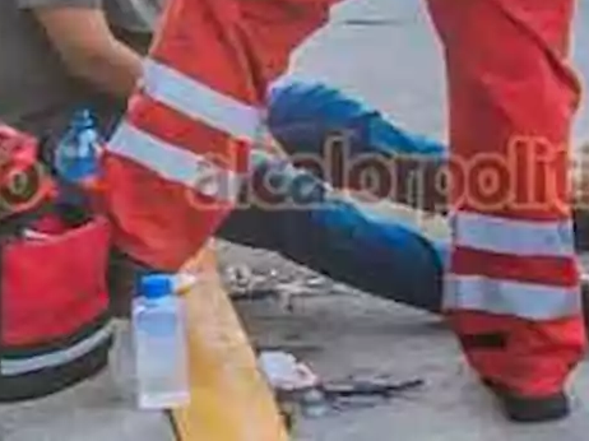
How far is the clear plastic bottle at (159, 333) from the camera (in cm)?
406.6
